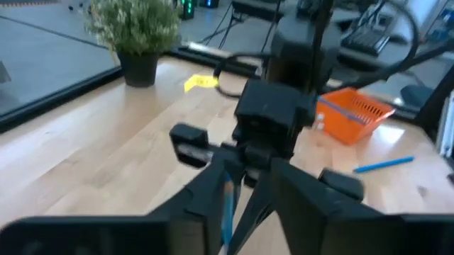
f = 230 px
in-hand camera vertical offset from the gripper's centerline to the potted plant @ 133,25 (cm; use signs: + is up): 9.1
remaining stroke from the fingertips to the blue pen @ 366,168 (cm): 25.5
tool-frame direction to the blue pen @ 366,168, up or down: down
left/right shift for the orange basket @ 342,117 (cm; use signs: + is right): 21.0
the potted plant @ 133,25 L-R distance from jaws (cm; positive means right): -17.6
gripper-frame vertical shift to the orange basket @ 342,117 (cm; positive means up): -7.5
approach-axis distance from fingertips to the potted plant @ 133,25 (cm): 33.2
